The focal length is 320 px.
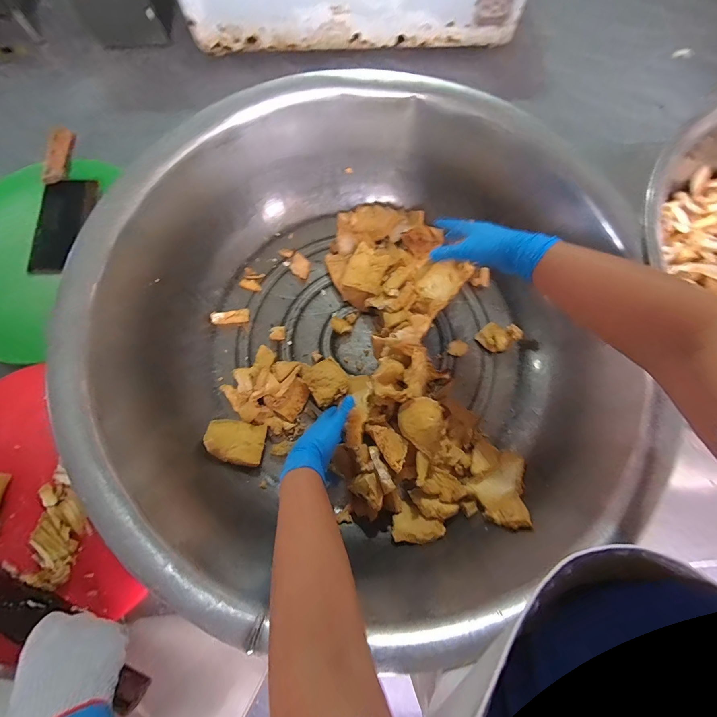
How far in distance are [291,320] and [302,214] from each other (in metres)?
0.213

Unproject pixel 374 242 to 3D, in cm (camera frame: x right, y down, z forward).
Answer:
(3.0, -21.7, 60.2)

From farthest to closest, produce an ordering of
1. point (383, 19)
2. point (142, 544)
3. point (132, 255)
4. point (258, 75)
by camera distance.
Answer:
point (258, 75) → point (383, 19) → point (132, 255) → point (142, 544)

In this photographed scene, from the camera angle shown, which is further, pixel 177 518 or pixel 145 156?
pixel 145 156

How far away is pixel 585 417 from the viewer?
1.473 ft

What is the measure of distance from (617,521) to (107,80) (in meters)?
2.719

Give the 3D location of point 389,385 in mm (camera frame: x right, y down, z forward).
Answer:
(47, 40, 485)

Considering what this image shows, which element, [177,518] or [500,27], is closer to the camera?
[177,518]

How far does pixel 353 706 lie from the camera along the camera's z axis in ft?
0.723

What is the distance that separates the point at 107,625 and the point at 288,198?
64.8 centimetres

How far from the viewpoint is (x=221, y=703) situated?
47.7cm

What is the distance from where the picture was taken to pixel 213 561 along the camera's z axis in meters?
0.353

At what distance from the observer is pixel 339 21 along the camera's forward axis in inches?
68.38

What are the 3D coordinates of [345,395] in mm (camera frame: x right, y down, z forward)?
(-21, 60, 527)

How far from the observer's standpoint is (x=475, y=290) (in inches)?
24.06

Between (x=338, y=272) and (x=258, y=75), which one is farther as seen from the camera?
(x=258, y=75)

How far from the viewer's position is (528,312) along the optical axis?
23.17 inches

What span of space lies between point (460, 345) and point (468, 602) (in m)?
0.365

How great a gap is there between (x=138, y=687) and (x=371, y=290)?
581mm

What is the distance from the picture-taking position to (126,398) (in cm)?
40.0

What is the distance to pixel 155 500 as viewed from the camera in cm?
37.0

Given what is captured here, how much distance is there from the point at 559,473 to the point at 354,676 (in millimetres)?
350

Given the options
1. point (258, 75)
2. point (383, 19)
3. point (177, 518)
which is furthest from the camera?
point (258, 75)
